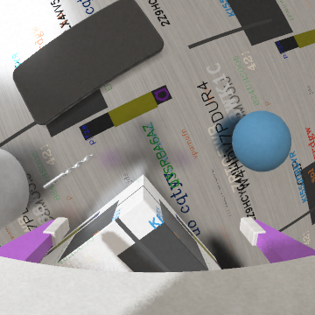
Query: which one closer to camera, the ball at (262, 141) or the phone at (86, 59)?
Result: The ball
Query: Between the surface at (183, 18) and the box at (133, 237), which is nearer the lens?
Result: The box at (133, 237)
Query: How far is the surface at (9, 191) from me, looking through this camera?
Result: About 186 mm
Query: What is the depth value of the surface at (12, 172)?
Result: About 201 mm
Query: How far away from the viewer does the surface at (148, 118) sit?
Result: About 225 mm
